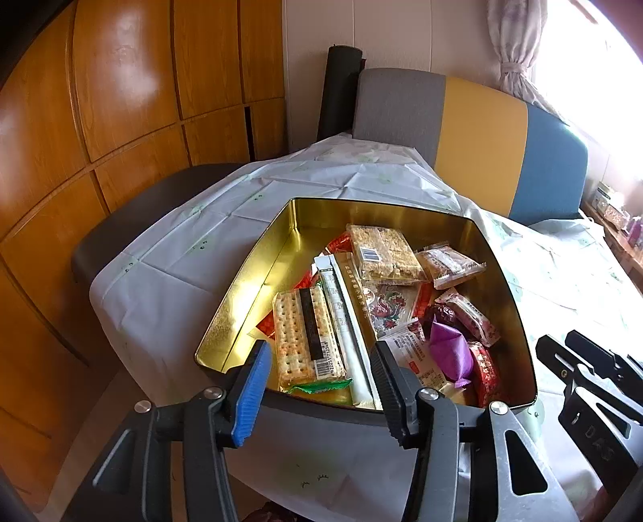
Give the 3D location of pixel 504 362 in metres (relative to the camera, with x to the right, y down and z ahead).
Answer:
(0.181, 0.080, 0.182)

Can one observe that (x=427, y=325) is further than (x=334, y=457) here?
Yes

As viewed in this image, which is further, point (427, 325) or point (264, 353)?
point (427, 325)

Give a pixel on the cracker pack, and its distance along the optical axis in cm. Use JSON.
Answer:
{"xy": [308, 335], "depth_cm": 19.6}

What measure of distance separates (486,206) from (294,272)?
0.945 meters

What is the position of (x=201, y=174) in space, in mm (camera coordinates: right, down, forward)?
(-351, -318, 631)

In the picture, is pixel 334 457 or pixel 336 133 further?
pixel 336 133

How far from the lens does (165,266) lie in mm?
324

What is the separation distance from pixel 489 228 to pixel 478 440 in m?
0.416

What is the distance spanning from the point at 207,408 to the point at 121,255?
0.449m

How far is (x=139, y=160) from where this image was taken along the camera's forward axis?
574 mm

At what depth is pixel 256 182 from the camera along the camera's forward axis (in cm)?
52.3

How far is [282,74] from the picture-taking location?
1.039m

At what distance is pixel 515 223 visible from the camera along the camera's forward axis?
0.409 m

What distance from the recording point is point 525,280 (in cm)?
28.5

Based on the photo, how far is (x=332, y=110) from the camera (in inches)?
37.83

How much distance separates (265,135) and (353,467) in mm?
1376

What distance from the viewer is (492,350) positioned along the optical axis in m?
0.202
